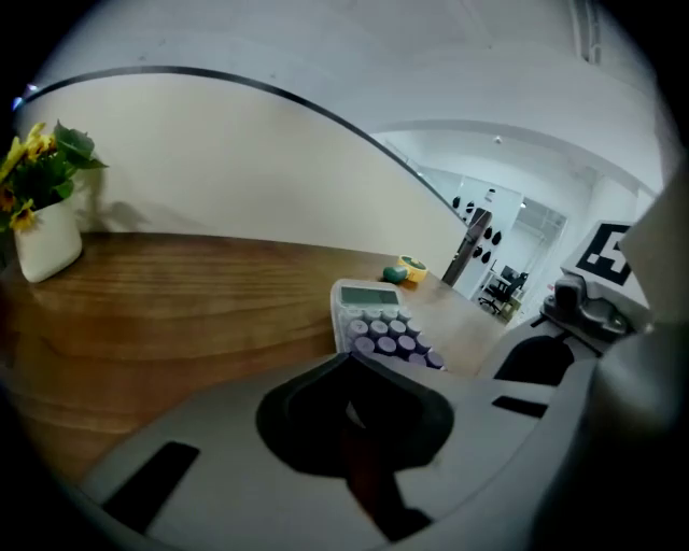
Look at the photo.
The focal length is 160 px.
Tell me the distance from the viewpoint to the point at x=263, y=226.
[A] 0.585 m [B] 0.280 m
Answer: [B]
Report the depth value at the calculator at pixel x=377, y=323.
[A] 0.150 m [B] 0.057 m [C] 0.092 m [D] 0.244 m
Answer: [A]
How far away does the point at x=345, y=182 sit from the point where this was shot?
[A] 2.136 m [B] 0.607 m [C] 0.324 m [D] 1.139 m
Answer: [C]
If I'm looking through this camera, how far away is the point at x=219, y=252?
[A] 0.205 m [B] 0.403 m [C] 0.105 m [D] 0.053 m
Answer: [A]
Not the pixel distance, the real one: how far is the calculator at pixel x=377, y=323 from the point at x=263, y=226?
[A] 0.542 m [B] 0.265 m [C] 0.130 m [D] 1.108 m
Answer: [B]
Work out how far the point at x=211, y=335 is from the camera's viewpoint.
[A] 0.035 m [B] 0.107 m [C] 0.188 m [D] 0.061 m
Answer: [B]
